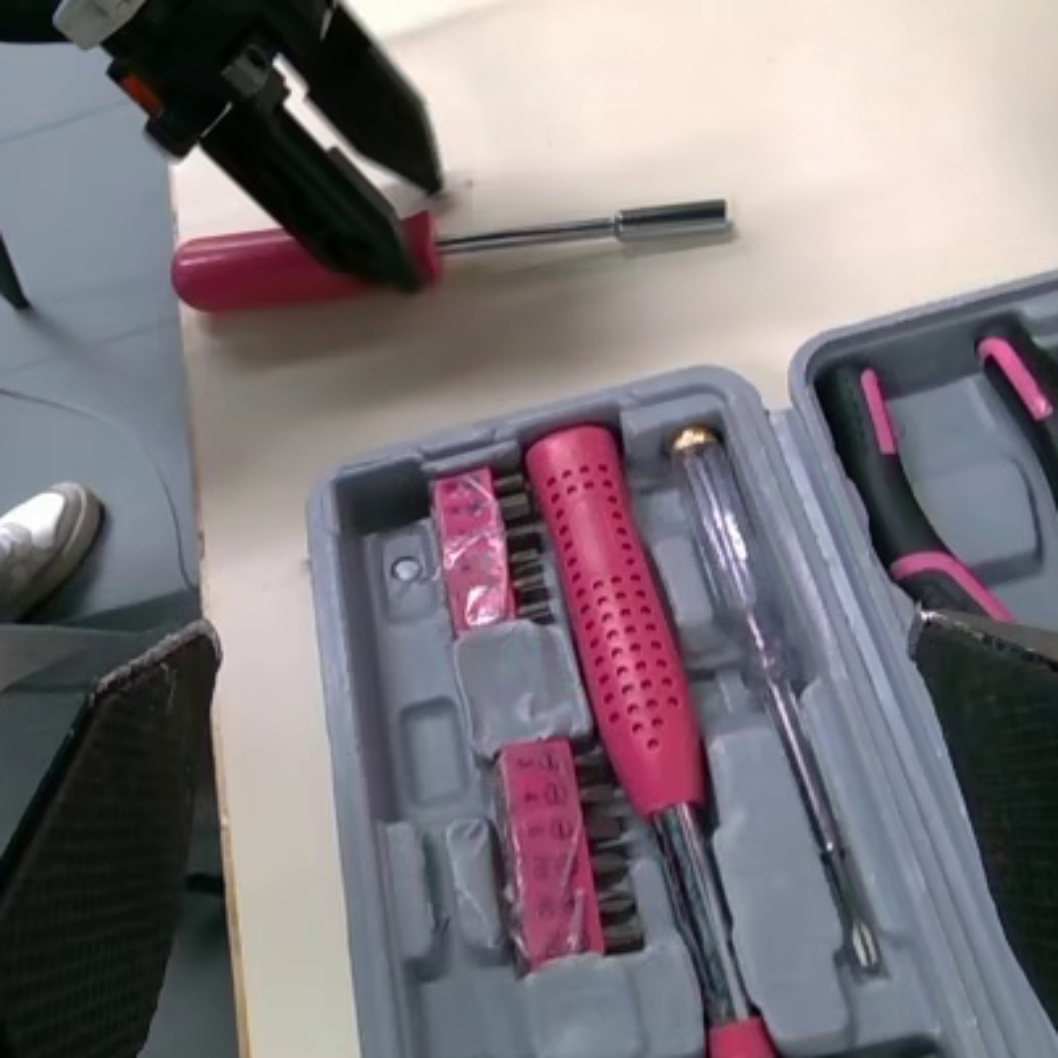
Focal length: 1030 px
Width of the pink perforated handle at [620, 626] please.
2.2cm
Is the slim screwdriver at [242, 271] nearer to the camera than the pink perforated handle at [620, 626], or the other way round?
The pink perforated handle
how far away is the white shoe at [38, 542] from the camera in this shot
116.8cm
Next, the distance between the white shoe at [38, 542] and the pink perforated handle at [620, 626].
107.4cm
